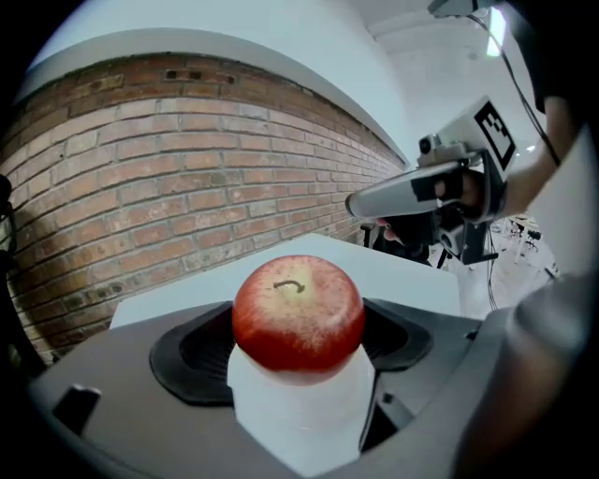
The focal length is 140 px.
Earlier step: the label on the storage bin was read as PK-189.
Operator: How far is point (296,171) to the apple located at (298,314) (millimetres)? Tell me briefly.
Robot: Close to 589 mm.
Operator: Please tell me the depth of point (268,290) as seen from the camera. (Unit: millimetres) Tell me briefly.
Robot: I'd say 63 mm.
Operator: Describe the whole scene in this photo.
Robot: A red apple is held between the dark jaws of a gripper, above a white surface. A brick wall runs along the left and behind it. On the right, a person's hand holds another handheld device with a black-and-white square marker on it.
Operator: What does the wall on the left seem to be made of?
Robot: The wall seems to be made of bricks.
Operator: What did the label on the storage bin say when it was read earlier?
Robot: The storage bin's label was read as PK-189.
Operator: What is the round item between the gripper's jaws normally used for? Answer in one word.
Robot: Eating
